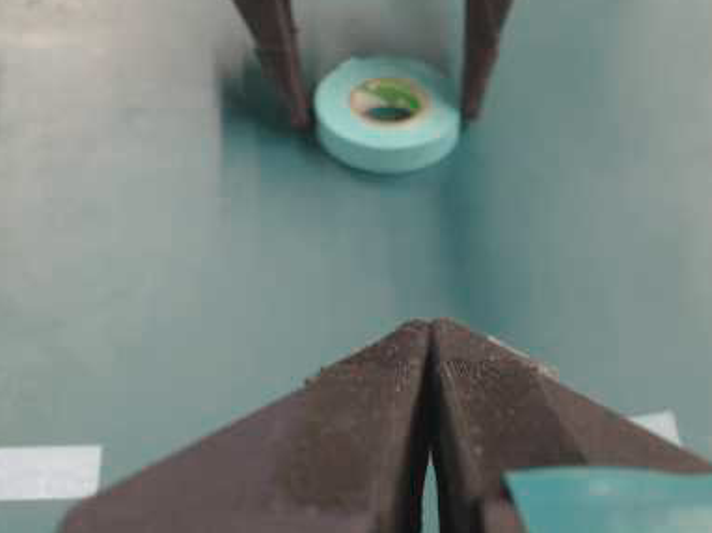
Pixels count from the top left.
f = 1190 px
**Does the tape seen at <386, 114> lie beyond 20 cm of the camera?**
Yes.

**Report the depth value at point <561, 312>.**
37.3 cm.

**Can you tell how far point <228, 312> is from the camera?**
36.9 cm.

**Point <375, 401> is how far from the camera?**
11.6 cm.

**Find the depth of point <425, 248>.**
39.1 cm.

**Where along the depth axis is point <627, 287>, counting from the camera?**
38.1 cm.

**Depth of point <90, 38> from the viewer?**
46.4 cm.

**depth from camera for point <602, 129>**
43.6 cm.

